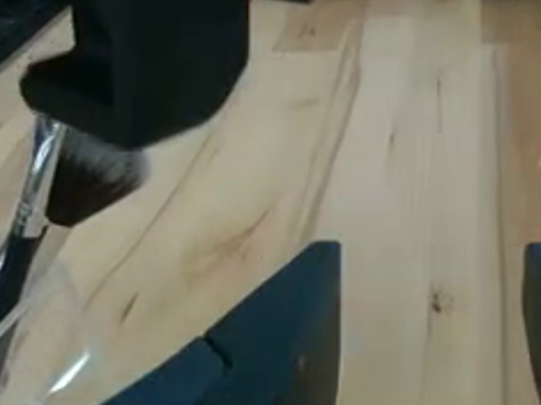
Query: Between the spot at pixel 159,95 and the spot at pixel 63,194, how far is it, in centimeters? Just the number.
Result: 7.4
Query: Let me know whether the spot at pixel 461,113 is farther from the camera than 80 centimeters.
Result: No.
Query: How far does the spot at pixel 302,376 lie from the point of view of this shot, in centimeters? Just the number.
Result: 7.6
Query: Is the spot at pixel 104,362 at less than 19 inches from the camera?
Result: Yes.
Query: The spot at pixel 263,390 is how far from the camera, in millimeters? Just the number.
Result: 66
